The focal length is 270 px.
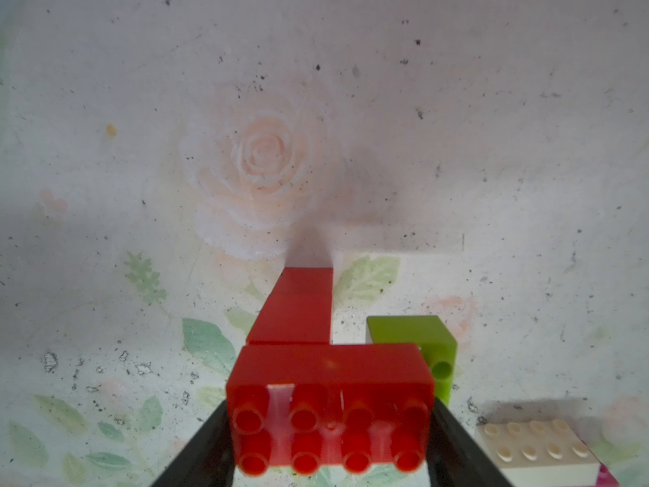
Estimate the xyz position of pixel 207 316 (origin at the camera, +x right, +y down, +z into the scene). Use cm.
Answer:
(-8.1, 4.7, 18.8)

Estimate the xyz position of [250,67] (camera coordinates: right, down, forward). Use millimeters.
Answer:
(-39, -86, 149)

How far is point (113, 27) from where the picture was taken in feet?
0.485

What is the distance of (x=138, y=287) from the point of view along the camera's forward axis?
18.5 centimetres

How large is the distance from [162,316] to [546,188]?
254 millimetres

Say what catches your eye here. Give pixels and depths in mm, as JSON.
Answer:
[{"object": "lime brick", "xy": [421, 337], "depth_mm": 107}, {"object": "studded red brick", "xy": [329, 376], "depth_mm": 84}, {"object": "glossy red column", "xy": [299, 307], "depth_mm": 129}]

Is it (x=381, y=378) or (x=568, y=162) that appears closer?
(x=381, y=378)

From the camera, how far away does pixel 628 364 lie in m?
0.180

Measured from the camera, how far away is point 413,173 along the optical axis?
15.7cm

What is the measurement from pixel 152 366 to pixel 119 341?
1.09 inches

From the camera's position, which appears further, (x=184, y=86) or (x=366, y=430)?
(x=184, y=86)

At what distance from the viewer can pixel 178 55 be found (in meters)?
0.149

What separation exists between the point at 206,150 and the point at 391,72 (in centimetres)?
10.9

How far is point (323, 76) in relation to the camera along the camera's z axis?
0.148 metres

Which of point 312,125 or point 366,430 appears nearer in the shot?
point 366,430

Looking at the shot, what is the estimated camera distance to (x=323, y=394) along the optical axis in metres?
0.082

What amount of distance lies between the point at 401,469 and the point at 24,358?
277 mm

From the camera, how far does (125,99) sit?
156 millimetres
